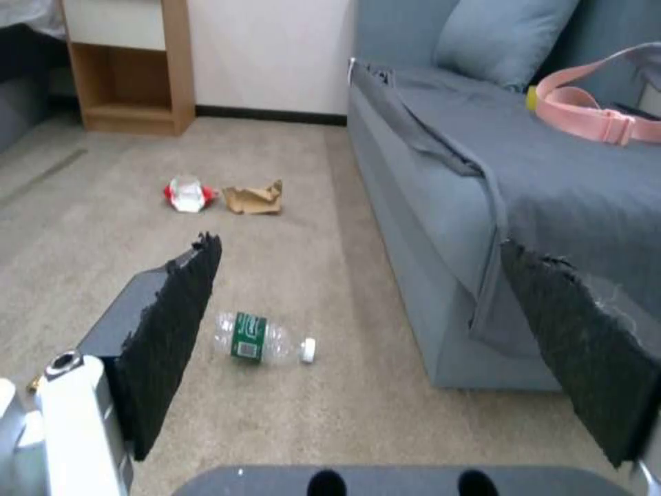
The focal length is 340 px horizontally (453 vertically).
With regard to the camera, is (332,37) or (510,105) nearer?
(510,105)

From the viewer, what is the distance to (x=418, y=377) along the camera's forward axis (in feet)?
1.998

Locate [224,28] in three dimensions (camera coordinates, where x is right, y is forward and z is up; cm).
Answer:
(-52.9, 164.5, 81.5)

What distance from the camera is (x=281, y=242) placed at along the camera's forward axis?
918mm

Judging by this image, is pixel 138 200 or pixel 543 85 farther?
pixel 138 200

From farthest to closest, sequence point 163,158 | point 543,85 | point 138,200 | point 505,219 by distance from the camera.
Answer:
point 163,158, point 138,200, point 543,85, point 505,219

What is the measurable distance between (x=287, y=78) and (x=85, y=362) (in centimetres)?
184.4

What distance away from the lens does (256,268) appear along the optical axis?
2.681 feet

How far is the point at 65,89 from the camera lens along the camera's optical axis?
171.1cm

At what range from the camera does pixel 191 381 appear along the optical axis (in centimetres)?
56.3

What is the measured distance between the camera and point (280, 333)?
60.5 centimetres

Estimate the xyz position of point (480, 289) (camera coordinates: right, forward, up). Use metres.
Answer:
(0.200, 0.451, -0.042)

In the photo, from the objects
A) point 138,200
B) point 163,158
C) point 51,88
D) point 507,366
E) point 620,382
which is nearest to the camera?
point 620,382

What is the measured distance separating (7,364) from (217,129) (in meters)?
1.250

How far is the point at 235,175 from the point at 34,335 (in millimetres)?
736

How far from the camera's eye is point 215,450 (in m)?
0.480

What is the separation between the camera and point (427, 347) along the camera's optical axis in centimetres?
60.5

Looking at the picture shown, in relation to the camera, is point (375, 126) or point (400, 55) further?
point (400, 55)

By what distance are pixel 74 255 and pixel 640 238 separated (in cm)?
107.5

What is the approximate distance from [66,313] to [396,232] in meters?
0.697

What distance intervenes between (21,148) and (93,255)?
79.9 centimetres

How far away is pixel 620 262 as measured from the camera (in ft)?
1.404

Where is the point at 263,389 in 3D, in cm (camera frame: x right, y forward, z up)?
(-11.5, 56.3, -17.8)
